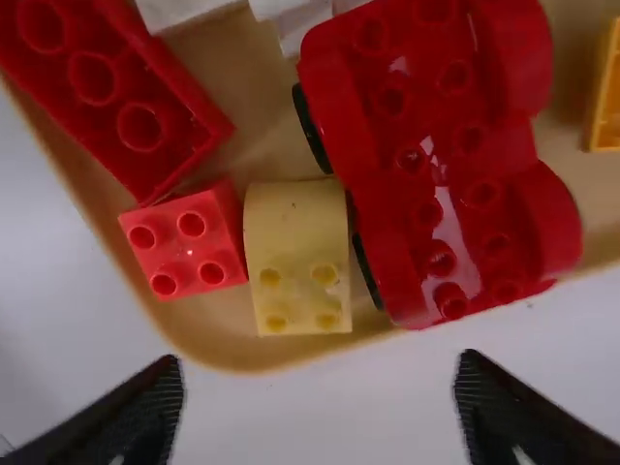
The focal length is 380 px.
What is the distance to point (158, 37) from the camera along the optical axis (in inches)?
4.30

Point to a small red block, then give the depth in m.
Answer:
(185,239), 0.122 m

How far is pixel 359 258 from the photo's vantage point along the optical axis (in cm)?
11.9

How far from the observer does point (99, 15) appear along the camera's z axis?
0.327 ft

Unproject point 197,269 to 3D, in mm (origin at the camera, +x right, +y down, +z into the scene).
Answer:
(-40, 11, 125)

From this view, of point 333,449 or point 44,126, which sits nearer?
point 44,126

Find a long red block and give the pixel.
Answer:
[117, 92]

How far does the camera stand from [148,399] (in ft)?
0.249

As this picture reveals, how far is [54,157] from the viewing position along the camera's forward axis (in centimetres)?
13.0

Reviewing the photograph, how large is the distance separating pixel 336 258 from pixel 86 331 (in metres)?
0.118

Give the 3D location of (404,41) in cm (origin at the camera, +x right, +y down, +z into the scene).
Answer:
(2.2, -4.9, 9.4)

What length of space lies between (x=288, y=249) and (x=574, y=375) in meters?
0.137

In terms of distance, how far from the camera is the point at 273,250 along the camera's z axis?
0.122 m

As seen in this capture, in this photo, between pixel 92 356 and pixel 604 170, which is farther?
pixel 92 356

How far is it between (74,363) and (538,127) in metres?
0.208

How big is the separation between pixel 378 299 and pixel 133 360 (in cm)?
11.6

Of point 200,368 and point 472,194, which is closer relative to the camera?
point 472,194

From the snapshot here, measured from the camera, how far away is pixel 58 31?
0.102 m

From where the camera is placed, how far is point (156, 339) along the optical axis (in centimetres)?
16.1
